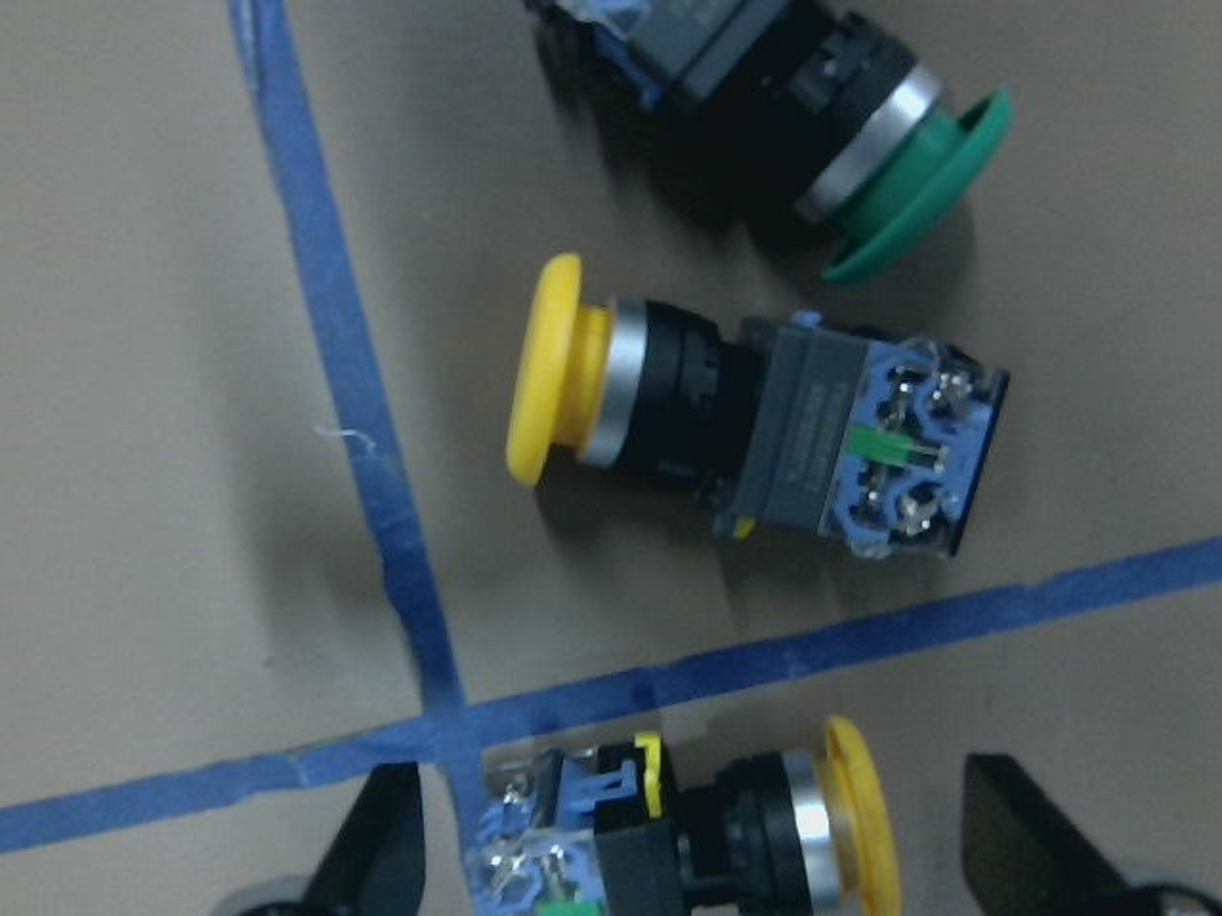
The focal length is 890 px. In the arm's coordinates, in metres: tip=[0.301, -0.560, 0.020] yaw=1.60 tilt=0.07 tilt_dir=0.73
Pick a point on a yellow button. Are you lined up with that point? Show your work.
Yellow button: pixel (762, 840)
Where the gripper would land: (672, 721)
Gap right in the image ≈ 0.014 m
Gap up in the image ≈ -0.009 m
Image right, in the arm's axes = (cos(yaw), sin(yaw)) = (cos(1.60), sin(1.60)) = (-0.029, 1.000)
Image up, in the arm's axes = (-sin(yaw), cos(yaw)) = (-1.000, -0.029)
Move = gap right × image right + gap up × image up = 0.014 × (-0.029, 1.000) + (-0.009) × (-1.000, -0.029) = (0.009, 0.014) m
Goal = tip + move = (0.301, -0.560) + (0.009, 0.014) = (0.310, -0.546) m
Length of the move = √(0.009² + 0.014²) = 0.017 m
Lined up (within 0.02 m)? 0.017 < 0.02, so yes
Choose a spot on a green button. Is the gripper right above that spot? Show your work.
Green button: pixel (839, 113)
Where the gripper would land: (672, 721)
Gap right in the image ≈ 0.023 m
Gap up in the image ≈ 0.112 m
Image right, in the arm's axes = (cos(yaw), sin(yaw)) = (cos(1.60), sin(1.60)) = (-0.029, 1.000)
Image up, in the arm's axes = (-sin(yaw), cos(yaw)) = (-1.000, -0.029)
Move = gap right × image right + gap up × image up = 0.023 × (-0.029, 1.000) + 0.112 × (-1.000, -0.029) = (-0.113, 0.020) m
Goal = tip + move = (0.301, -0.560) + (-0.113, 0.020) = (0.188, -0.540) m
Length of the move = √((-0.113)² + 0.020²) = 0.115 m
Lined up (within 0.02 m)? 0.115 ≥ 0.02, so no
